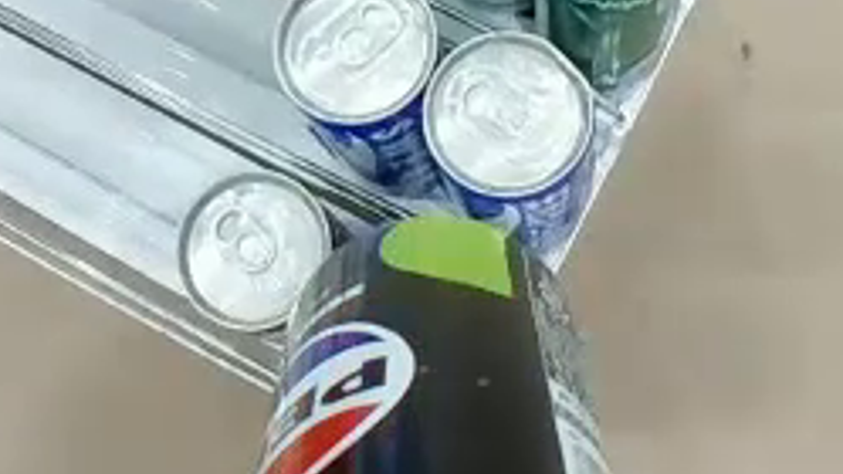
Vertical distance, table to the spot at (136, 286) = 0 cm.
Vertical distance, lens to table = 50 cm.
